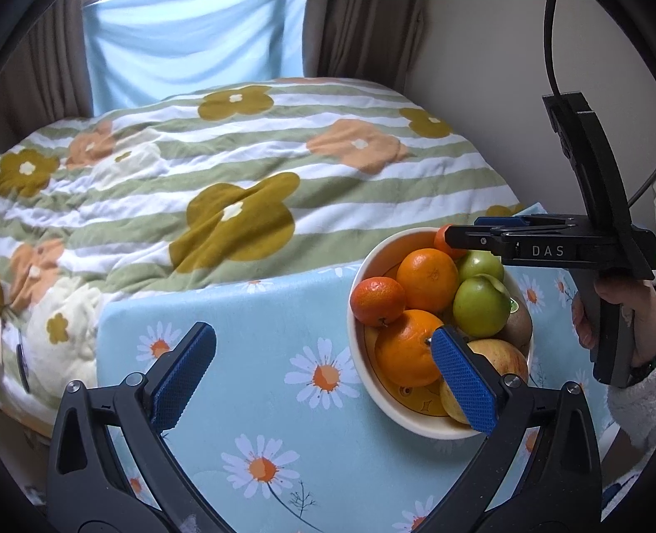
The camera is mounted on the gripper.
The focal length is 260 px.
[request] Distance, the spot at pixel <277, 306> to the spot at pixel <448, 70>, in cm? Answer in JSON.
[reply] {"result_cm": 123.7}
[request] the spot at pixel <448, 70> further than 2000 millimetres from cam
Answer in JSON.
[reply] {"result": false}
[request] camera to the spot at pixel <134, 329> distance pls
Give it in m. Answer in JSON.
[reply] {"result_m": 0.184}
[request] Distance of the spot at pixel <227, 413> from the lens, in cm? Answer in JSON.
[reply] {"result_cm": 16.8}
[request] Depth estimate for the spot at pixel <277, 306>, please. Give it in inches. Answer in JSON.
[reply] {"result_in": 8.7}
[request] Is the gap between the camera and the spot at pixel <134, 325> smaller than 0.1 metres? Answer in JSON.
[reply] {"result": false}
